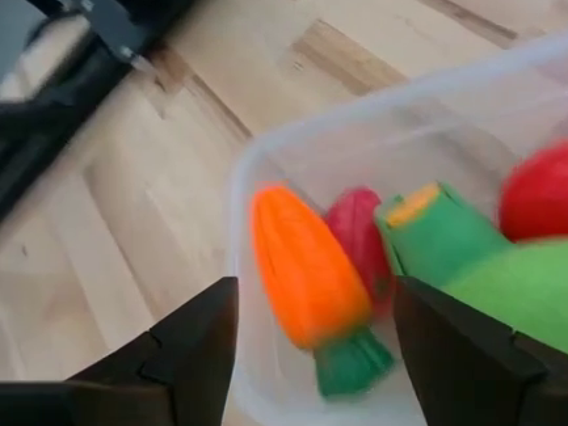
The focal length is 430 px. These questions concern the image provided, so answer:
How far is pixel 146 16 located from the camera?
14.72 inches

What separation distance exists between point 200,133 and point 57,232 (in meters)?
0.165

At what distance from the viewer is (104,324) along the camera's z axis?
1.035 feet

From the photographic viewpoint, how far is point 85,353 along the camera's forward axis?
0.315m

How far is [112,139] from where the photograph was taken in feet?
1.248

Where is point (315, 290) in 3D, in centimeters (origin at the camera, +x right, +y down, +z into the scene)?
(1.2, 3.0, 16.5)

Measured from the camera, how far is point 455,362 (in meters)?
0.077

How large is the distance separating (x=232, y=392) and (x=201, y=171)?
15.8 centimetres

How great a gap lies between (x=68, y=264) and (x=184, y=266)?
0.413ft

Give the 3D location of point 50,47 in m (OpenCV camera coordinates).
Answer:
(-0.266, -0.188, 0.479)

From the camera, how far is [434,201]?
0.173 m

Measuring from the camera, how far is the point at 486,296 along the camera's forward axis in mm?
134

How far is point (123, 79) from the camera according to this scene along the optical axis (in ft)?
1.308

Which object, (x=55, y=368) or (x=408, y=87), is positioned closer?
(x=408, y=87)

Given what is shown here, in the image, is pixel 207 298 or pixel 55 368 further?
pixel 55 368

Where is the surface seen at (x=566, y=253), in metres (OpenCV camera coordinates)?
(0.085, 0.012, 0.126)

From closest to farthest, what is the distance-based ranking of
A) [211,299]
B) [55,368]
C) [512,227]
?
[211,299]
[512,227]
[55,368]

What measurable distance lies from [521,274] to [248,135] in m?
0.218

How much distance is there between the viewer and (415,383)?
93 mm

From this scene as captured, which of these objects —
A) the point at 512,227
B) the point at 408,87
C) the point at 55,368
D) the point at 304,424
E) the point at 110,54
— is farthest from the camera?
the point at 110,54

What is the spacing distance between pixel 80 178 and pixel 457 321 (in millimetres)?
379

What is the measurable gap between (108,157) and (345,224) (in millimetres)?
269

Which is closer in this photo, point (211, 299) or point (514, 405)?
point (514, 405)
